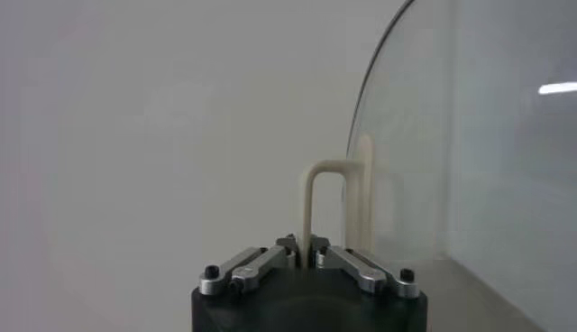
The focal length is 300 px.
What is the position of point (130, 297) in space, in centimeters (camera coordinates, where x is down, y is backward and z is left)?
(27.8, -63.1, 34.3)

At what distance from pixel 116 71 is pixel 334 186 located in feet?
1.531

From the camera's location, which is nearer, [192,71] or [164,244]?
[192,71]

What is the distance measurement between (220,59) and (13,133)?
43.7 centimetres

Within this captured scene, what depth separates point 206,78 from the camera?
1.852ft

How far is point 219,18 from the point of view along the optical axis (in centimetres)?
54.9

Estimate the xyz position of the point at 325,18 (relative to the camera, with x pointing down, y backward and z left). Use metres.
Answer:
(-0.271, -0.539, -0.064)

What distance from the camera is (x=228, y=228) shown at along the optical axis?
1.965ft

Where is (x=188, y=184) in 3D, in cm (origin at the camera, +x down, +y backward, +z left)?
(3.4, -59.2, 20.2)

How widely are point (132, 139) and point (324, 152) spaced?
37.9cm

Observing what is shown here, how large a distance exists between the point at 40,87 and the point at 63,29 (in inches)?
4.64

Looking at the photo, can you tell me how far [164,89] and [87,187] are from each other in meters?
0.256

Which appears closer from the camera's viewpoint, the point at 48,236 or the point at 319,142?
the point at 319,142

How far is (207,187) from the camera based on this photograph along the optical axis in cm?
59.1

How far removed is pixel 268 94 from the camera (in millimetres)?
562

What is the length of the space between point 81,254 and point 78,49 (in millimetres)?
413

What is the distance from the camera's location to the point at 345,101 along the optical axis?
0.554m

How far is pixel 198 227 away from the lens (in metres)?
0.603

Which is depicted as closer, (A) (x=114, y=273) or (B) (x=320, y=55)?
(B) (x=320, y=55)

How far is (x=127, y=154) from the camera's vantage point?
1.931 feet

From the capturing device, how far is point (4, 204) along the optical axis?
1.981 ft
